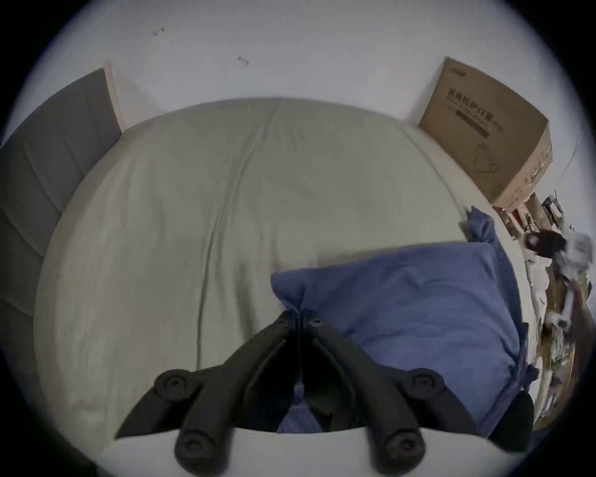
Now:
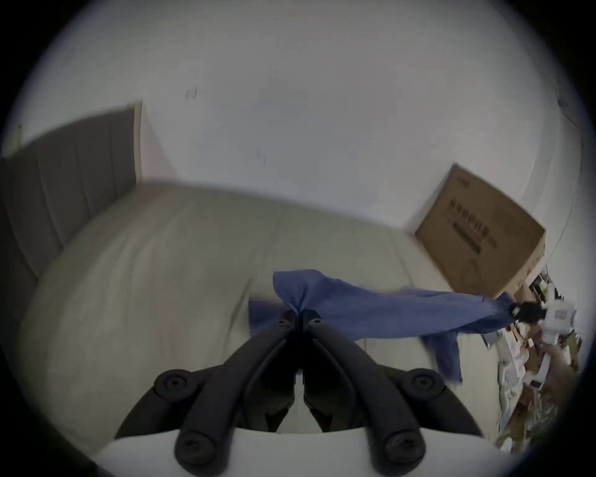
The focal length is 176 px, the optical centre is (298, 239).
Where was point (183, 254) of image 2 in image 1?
[179, 152]
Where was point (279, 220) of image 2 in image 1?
[273, 109]
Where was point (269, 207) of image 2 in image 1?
[261, 103]
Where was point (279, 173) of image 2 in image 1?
[262, 79]
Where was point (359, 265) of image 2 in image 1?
[369, 134]
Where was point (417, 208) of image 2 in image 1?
[416, 99]
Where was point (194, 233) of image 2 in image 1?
[188, 136]
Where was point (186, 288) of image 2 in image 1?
[186, 173]
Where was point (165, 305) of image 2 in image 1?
[165, 195]
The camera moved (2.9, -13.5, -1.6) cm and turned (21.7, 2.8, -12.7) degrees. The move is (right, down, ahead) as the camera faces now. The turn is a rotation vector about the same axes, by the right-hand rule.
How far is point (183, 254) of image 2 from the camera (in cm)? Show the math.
In image 1: (179, 152)
Lens distortion: too large to triangulate
Estimated depth ≈ 31.2 cm
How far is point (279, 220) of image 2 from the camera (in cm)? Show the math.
In image 1: (273, 109)
Lens distortion: too large to triangulate
Estimated depth ≈ 50.1 cm
